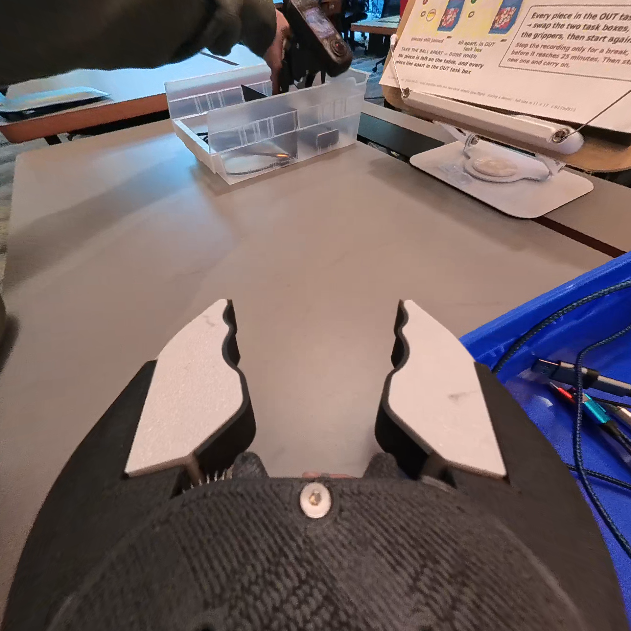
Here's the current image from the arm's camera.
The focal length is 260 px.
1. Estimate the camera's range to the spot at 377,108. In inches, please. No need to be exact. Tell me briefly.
Looks like 25 inches.
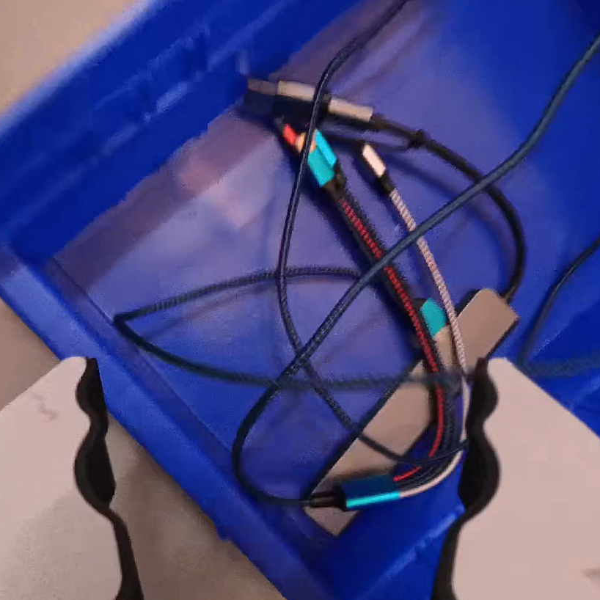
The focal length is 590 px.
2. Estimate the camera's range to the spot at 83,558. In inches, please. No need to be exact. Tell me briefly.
Looks like 3 inches.
